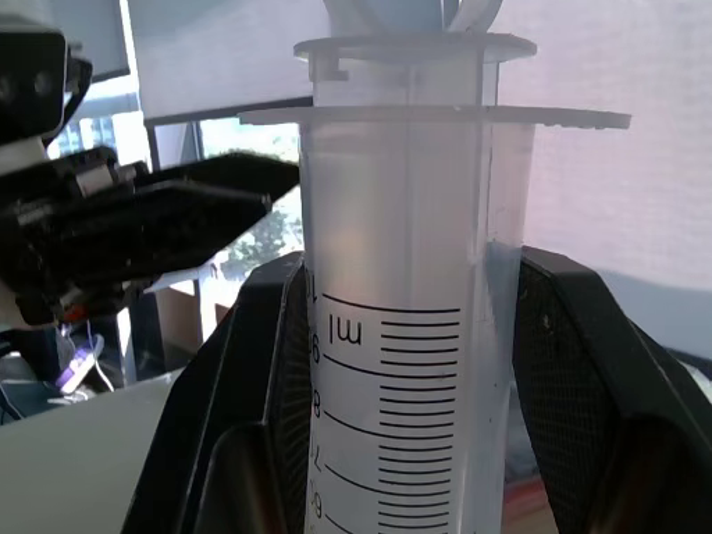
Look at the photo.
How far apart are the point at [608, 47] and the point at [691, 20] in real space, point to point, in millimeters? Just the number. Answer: 87
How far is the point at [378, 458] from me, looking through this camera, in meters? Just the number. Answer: 0.090
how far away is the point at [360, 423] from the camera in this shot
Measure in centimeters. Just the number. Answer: 9.0
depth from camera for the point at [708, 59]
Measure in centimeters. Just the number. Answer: 57.0
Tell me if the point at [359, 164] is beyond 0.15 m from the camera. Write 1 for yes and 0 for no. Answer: 0
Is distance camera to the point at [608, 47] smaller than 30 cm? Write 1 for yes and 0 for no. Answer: 0
